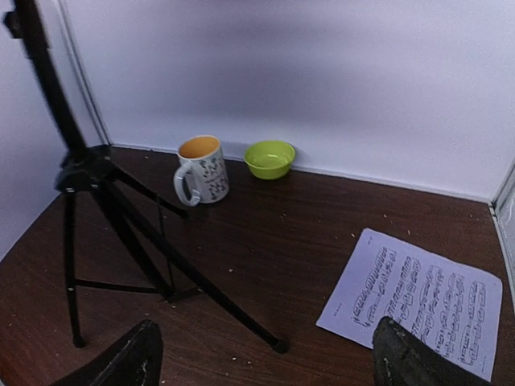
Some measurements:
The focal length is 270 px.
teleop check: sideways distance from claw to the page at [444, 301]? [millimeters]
Right by 293 millimeters.
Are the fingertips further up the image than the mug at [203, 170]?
No.
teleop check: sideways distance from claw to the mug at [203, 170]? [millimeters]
Left by 112 millimeters.
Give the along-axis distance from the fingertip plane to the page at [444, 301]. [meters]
Approximately 0.185 meters.
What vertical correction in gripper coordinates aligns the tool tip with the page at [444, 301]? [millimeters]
Down by 214 millimeters.
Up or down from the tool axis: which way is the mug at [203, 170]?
Down.
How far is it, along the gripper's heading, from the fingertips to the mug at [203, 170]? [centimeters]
Approximately 41.2 centimeters.
